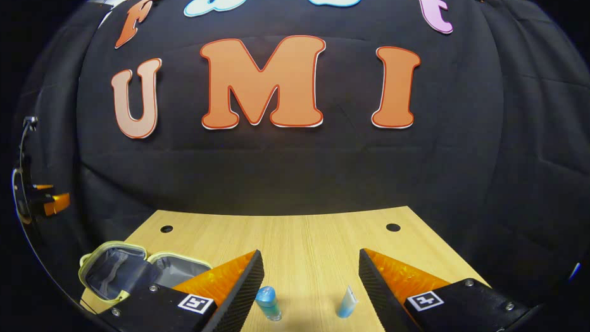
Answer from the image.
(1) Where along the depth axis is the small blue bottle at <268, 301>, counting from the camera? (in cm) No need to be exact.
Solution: around 27 centimeters
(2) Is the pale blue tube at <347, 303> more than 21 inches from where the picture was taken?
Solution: no
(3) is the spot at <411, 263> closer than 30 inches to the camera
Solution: yes
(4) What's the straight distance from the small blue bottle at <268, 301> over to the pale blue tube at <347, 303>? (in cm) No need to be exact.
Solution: around 15 centimeters
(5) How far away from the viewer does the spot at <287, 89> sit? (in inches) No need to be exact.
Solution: around 21 inches
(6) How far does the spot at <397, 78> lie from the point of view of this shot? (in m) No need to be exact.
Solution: around 0.53 meters
